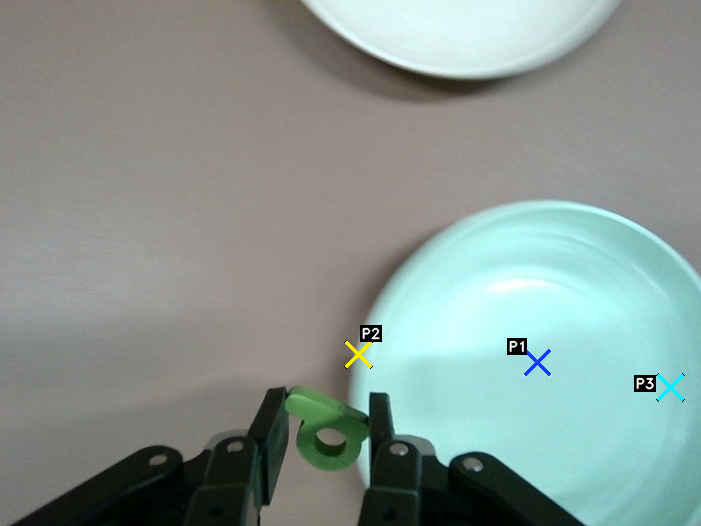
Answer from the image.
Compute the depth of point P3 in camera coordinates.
23.2 cm

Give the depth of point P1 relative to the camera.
23.1 cm

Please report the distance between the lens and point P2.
21.8 cm

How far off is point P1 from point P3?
7.6 cm

